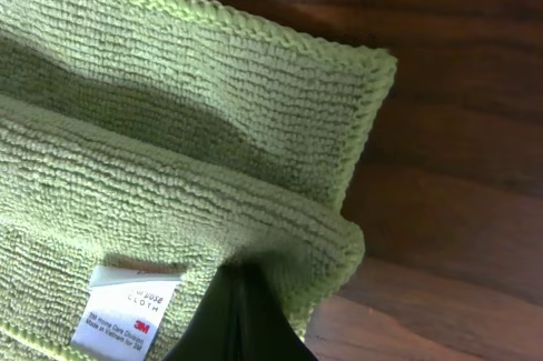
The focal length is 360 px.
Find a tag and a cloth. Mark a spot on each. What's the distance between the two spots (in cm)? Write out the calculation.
Tag: pixel (131, 293), depth: about 10.2 cm
Cloth: pixel (124, 128), depth: about 9.0 cm
Offset across the image: about 4.6 cm
Depth offset = 10.2 - 9.0 = 1.2 cm
Distance = sqrt(offset across the image^2 + depth offset^2) = sqrt(4.6^2 + 1.2^2) = 4.8 cm
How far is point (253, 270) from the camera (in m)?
0.087
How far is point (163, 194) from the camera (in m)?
0.084
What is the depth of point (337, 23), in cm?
7.0
